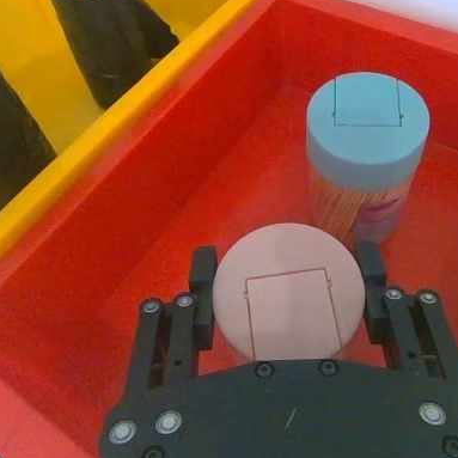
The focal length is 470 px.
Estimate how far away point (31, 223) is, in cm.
19.0
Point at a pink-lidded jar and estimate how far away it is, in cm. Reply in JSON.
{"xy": [289, 306], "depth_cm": 14.7}
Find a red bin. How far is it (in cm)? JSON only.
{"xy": [457, 42], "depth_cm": 23.2}
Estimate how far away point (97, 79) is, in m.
0.289
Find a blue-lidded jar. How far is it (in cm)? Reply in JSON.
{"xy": [368, 145], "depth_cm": 18.1}
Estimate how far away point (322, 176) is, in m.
0.196
